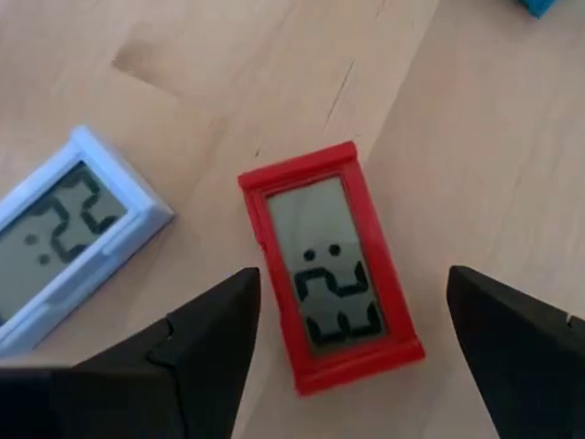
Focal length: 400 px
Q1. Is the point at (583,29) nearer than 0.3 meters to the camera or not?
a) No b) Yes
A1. b

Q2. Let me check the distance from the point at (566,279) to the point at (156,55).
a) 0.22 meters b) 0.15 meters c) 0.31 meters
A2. b

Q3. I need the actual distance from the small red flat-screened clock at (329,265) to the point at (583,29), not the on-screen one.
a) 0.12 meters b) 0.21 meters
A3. a

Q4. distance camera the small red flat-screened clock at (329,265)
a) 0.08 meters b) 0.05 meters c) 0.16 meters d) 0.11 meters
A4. d

